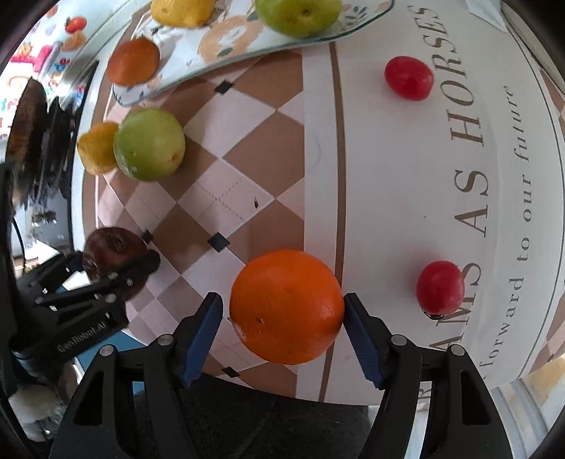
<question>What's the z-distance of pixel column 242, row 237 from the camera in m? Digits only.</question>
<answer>0.146</answer>
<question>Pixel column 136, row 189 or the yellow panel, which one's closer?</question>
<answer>not found</answer>
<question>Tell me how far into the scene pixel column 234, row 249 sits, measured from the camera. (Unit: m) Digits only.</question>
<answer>0.149</answer>
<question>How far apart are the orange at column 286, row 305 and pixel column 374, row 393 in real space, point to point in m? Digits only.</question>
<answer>0.131</answer>
